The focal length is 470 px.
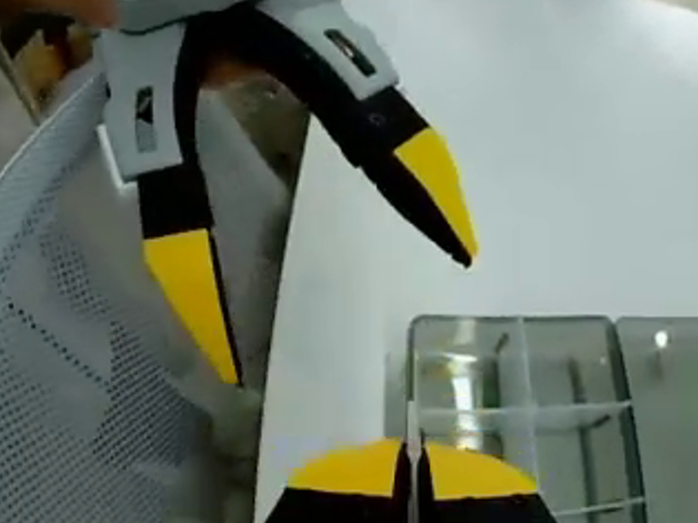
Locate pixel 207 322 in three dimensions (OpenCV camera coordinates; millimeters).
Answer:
(-43, 19, 137)

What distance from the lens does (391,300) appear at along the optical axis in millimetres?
301

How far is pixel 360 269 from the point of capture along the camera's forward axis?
316 millimetres

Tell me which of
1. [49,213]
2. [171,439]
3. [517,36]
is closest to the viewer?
[49,213]

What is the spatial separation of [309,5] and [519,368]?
23.0cm

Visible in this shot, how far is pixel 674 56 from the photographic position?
19.10 inches

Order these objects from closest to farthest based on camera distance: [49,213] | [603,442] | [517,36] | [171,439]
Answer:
[49,213] < [603,442] < [171,439] < [517,36]

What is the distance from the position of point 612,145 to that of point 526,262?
176 mm

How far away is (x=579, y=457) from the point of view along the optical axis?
0.233 m

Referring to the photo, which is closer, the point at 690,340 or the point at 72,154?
the point at 72,154

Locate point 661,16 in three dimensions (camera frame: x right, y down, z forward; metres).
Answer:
(0.495, -0.397, 0.558)

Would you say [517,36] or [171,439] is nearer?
[171,439]

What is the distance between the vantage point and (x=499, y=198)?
1.132ft

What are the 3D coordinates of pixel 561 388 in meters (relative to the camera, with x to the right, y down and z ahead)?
(0.128, 0.080, 0.259)

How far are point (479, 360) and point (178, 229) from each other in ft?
0.657

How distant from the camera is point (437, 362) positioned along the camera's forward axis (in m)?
0.274

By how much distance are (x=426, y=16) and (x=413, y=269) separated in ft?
1.204

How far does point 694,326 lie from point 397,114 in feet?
0.786

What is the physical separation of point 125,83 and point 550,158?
34.1cm

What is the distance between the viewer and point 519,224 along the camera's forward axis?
33.1 centimetres

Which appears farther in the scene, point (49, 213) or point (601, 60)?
point (601, 60)

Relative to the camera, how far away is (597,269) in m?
0.306

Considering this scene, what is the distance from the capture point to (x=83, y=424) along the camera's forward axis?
20.5 centimetres
